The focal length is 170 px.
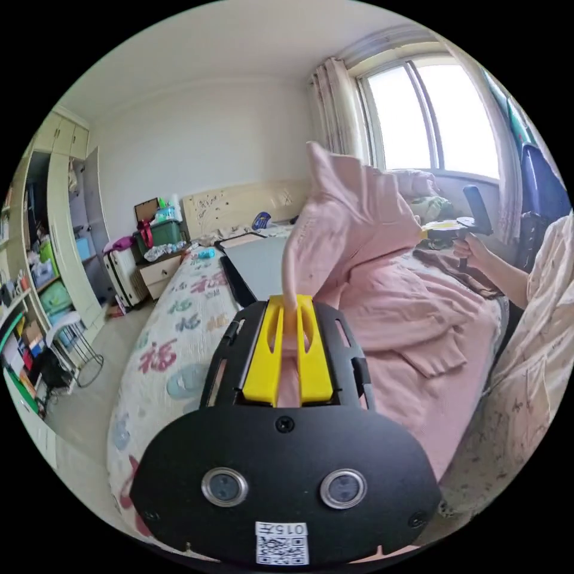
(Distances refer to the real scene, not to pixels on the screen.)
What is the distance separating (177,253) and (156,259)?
0.801 ft

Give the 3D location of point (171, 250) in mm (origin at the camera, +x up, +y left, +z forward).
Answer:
(445, 1236, 1465)

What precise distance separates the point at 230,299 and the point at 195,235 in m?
1.808

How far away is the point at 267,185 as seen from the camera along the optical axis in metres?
2.025

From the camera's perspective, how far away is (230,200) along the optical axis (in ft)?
6.204

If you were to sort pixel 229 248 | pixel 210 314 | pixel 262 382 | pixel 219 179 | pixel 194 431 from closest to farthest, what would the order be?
1. pixel 194 431
2. pixel 262 382
3. pixel 210 314
4. pixel 229 248
5. pixel 219 179

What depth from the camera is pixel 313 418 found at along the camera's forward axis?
48mm

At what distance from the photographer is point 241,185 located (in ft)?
6.200

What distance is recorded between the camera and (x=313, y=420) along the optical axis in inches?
1.86

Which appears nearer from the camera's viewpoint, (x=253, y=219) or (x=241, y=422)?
(x=241, y=422)

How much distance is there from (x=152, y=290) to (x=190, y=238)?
0.786 meters

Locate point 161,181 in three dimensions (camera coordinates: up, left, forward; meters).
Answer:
(1.397, 1.608, 1.452)

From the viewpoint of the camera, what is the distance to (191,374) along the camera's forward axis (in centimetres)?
27.8

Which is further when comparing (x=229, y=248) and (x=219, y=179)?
(x=219, y=179)

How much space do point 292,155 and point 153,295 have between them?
2577 mm

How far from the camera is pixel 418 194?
0.835 m

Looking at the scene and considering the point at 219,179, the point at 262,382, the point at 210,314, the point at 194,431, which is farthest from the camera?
the point at 219,179

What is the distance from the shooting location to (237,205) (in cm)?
194.8

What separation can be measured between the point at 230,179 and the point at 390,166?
79.62 inches

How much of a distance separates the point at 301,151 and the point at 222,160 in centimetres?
114.7

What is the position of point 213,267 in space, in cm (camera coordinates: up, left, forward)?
(14.4, 43.5, 89.1)

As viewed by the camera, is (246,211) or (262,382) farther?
(246,211)

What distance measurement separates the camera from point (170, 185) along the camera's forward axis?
1.525 metres
